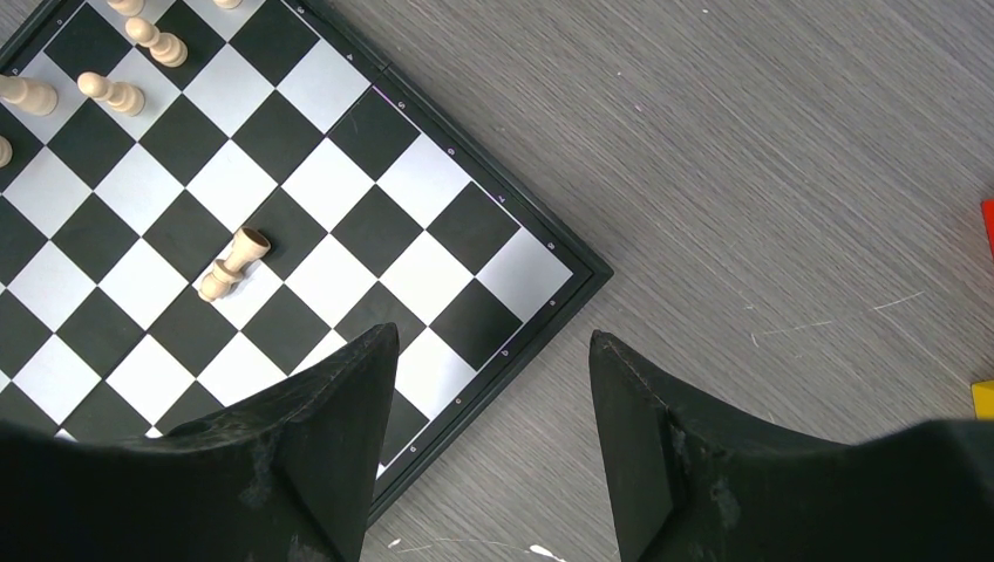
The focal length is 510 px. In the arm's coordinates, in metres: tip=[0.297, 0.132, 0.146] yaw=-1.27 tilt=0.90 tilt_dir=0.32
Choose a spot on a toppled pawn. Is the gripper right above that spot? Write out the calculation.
Toppled pawn: pixel (250, 246)
Where the gripper would land: (498, 318)
Gap right in the picture ~ -0.124 m
Gap up in the picture ~ 0.035 m
Picture right, in the arm's axes = (cos(yaw), sin(yaw)) = (cos(-1.27), sin(-1.27)) = (0.296, -0.955)
Picture up, in the arm's axes = (-sin(yaw), cos(yaw)) = (0.955, 0.296)
Move = gap right * picture right + gap up * picture up = -0.124 * (0.296, -0.955) + 0.035 * (0.955, 0.296) = (-0.003, 0.129) m
Goal = tip + move = (0.297, 0.132) + (-0.003, 0.129) = (0.294, 0.261) m
Length of the move = sqrt((-0.003)**2 + 0.129**2) = 0.129 m
Lined up (within 0.02 m)? 0.129 >= 0.02, so no
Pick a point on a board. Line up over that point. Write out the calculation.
Board: pixel (287, 141)
Where the gripper would land: (498, 318)
Gap right in the picture ~ -0.112 m
Gap up in the picture ~ 0.092 m
Picture right, in the arm's axes = (cos(yaw), sin(yaw)) = (cos(-1.27), sin(-1.27)) = (0.296, -0.955)
Picture up, in the arm's axes = (-sin(yaw), cos(yaw)) = (0.955, 0.296)
Move = gap right * picture right + gap up * picture up = -0.112 * (0.296, -0.955) + 0.092 * (0.955, 0.296) = (0.055, 0.134) m
Goal = tip + move = (0.297, 0.132) + (0.055, 0.134) = (0.352, 0.266) m
Length of the move = sqrt(0.055**2 + 0.134**2) = 0.145 m
Lined up before moving (within 0.02 m)? 0.145 >= 0.02, so no
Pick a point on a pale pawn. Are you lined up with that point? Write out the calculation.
Pale pawn: pixel (167, 49)
Where the gripper would land: (498, 318)
Gap right in the picture ~ -0.170 m
Gap up in the picture ~ 0.135 m
Picture right, in the arm's axes = (cos(yaw), sin(yaw)) = (cos(-1.27), sin(-1.27)) = (0.296, -0.955)
Picture up, in the arm's axes = (-sin(yaw), cos(yaw)) = (0.955, 0.296)
Move = gap right * picture right + gap up * picture up = -0.170 * (0.296, -0.955) + 0.135 * (0.955, 0.296) = (0.079, 0.202) m
Goal = tip + move = (0.297, 0.132) + (0.079, 0.202) = (0.376, 0.334) m
Length of the move = sqrt(0.079**2 + 0.202**2) = 0.217 m
Lined up (within 0.02 m)? 0.217 >= 0.02, so no
